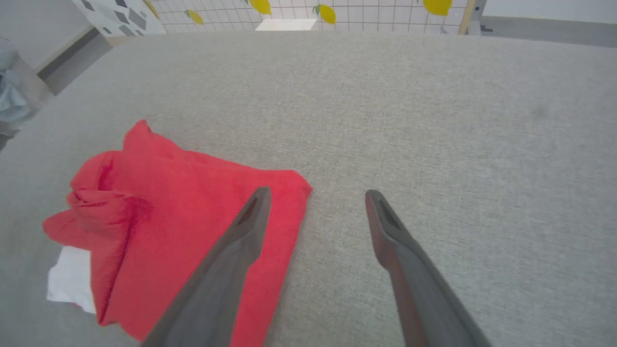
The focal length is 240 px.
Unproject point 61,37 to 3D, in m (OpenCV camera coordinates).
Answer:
(-1.727, -0.940, 1.553)

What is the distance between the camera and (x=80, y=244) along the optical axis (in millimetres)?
191

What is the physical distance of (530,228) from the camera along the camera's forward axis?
0.16 m

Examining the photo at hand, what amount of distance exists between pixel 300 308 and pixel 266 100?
217 millimetres

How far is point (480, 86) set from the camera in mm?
241

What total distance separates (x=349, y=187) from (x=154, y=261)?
6.44 inches

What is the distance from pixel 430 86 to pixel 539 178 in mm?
130

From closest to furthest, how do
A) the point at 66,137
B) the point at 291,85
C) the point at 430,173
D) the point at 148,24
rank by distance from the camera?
the point at 430,173
the point at 291,85
the point at 66,137
the point at 148,24

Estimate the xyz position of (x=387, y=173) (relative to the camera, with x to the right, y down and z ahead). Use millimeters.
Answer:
(67, 2, 201)

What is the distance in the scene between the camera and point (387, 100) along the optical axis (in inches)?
9.78

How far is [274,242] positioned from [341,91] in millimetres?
181

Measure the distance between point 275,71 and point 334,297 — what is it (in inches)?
10.68

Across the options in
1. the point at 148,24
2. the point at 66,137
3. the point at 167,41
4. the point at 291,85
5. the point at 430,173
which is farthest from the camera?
the point at 148,24

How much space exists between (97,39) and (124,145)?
2185 millimetres

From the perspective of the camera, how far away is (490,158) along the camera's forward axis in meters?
0.19

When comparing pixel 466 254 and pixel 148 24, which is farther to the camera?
pixel 148 24

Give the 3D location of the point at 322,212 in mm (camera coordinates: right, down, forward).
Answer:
(12, 33, 195)

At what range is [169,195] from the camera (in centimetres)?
20.1

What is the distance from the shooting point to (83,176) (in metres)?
0.21

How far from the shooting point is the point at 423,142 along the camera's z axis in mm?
212

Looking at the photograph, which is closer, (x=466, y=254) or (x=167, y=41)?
(x=466, y=254)

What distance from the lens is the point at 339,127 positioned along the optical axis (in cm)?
23.8
